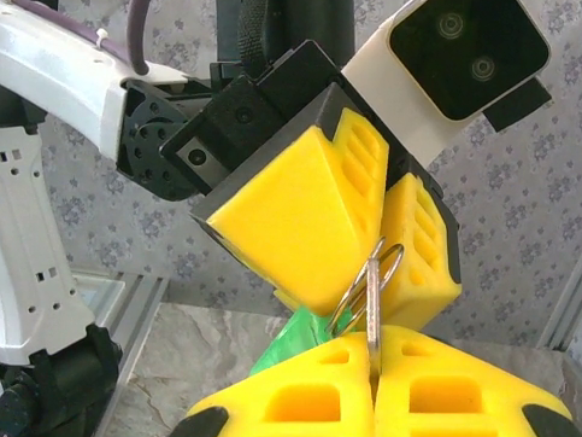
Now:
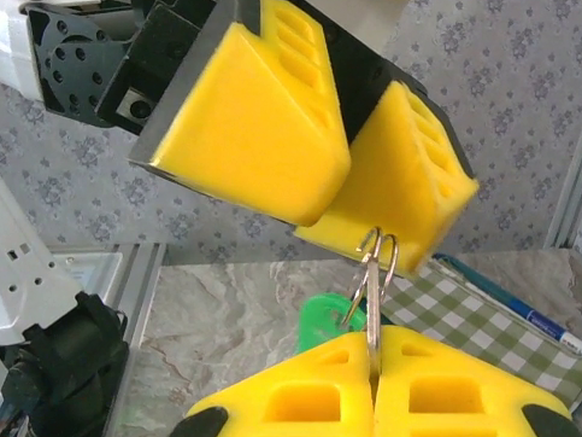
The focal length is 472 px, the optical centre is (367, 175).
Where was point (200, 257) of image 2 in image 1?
[199, 299]
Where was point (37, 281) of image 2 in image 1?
[56, 306]
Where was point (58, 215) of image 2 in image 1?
[72, 234]
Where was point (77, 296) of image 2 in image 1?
[88, 327]
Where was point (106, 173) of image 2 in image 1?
[129, 202]
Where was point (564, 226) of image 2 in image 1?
[560, 328]
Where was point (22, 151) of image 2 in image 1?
[55, 168]
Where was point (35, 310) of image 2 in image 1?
[46, 335]
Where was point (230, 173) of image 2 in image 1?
moved
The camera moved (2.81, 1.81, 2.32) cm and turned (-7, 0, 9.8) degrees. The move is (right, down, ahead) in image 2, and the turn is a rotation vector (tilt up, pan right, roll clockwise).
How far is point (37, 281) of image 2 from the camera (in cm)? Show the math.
Same point in image 1: (56, 306)
Lens distortion: small
Corrected for the turn = (56, 306) rotated by (7, 0, -9.8) degrees = (87, 295)
Shift in x = 87 − 37 = 50 px
Pixels from centre = 87 − 367 = -280 px
Depth = (focal length × move right − pixels from centre × move ahead) ÷ shift = (472 × 2.81 − (-280) × 2.32) ÷ 50 = (1326.32 − (-649.6)) ÷ 50 = 1975.92 ÷ 50 = 39.5 cm
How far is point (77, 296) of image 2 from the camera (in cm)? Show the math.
Same point in image 1: (88, 327)
Lens distortion: small
Corrected for the turn = (88, 327) rotated by (7, 0, -9.8) degrees = (122, 309)
Shift in x = 122 − 77 = 45 px
Pixels from centre = 122 − 367 = -245 px
Depth = (focal length × move right − pixels from centre × move ahead) ÷ shift = (472 × 2.81 − (-245) × 2.32) ÷ 45 = (1326.32 − (-568.4)) ÷ 45 = 1894.72 ÷ 45 = 42.1 cm
